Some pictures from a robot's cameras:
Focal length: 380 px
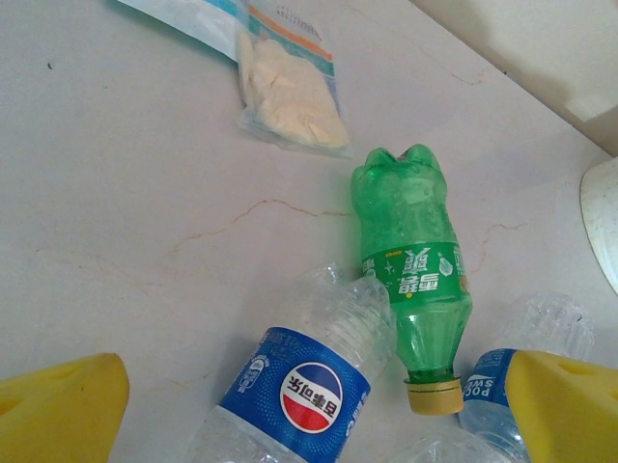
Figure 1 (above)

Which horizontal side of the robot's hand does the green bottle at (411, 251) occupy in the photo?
right

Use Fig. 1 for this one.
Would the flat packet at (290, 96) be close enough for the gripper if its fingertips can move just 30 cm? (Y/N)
Y

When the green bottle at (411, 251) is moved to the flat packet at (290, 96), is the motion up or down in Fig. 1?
up

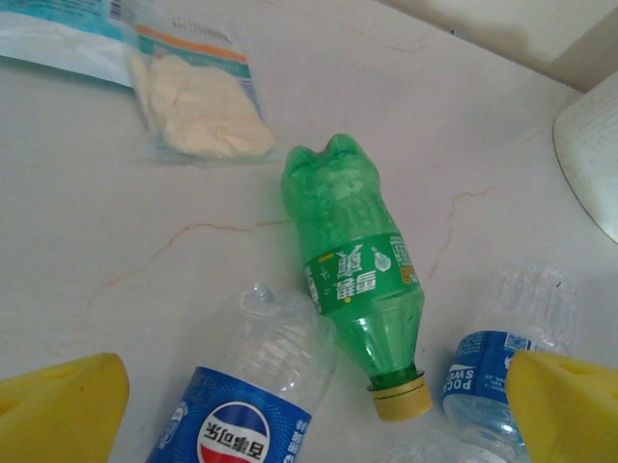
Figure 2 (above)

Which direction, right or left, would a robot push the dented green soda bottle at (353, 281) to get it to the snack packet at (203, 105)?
left

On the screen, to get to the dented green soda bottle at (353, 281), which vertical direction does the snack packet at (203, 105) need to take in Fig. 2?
down

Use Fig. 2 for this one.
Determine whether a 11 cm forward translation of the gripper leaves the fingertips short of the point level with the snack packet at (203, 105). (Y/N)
Y

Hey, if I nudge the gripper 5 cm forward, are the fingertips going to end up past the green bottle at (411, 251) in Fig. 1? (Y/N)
N

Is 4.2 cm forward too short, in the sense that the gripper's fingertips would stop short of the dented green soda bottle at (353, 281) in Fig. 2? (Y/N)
Y

